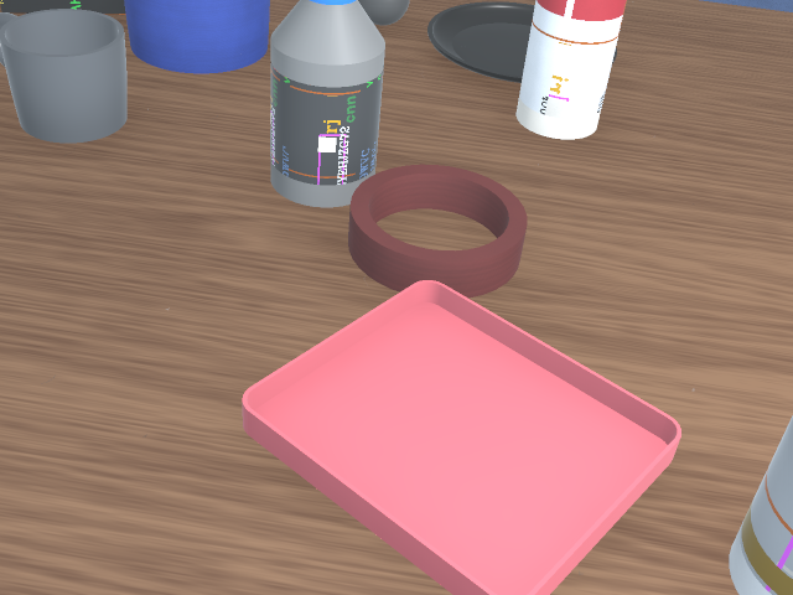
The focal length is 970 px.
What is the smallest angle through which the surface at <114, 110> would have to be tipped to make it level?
about 85°

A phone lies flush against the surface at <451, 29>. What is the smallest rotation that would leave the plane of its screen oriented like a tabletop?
about 19°

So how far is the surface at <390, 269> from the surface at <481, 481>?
about 13.6 centimetres

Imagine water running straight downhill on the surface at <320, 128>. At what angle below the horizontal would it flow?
about 90°

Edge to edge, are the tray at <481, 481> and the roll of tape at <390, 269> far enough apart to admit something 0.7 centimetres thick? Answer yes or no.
no

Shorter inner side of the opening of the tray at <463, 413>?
about 12.6 centimetres

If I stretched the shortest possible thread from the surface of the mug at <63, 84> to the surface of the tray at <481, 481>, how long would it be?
about 23.9 centimetres

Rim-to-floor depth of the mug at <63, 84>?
about 5.4 centimetres

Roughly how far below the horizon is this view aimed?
about 38°

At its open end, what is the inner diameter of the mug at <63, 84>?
about 6.5 centimetres

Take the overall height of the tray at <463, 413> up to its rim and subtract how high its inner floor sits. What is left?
about 1.3 centimetres

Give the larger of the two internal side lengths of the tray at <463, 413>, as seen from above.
about 14.5 centimetres

